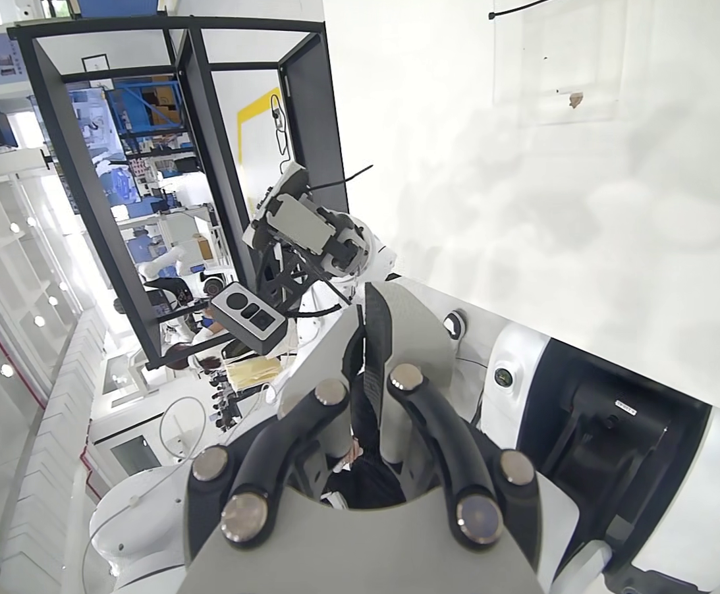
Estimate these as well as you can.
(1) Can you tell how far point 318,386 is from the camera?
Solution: Point 318,386 sits about 8.4 centimeters away.
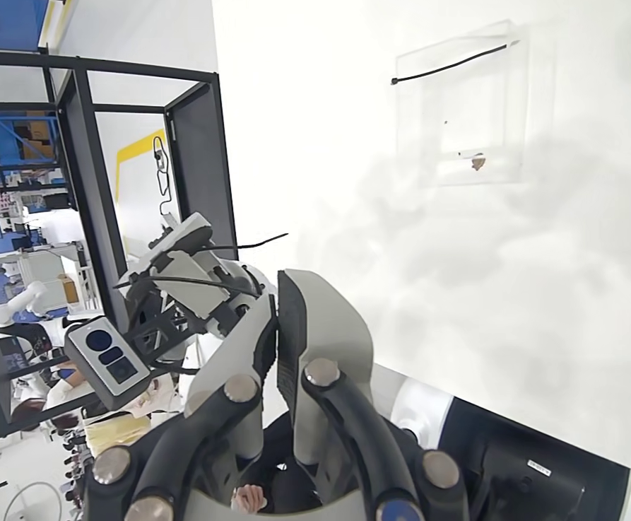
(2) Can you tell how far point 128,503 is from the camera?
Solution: Point 128,503 sits about 6.0 centimeters away.
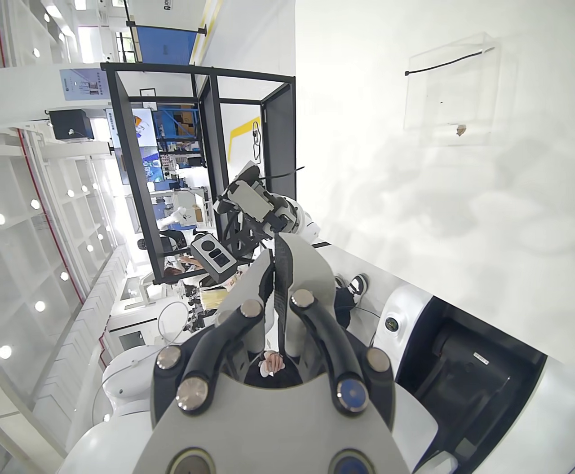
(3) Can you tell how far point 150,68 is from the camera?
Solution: Point 150,68 sits about 70.1 centimeters away.
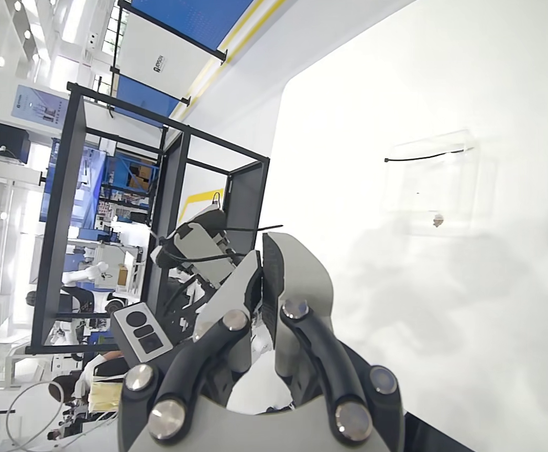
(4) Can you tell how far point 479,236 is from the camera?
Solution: Point 479,236 sits about 28.2 centimeters away.
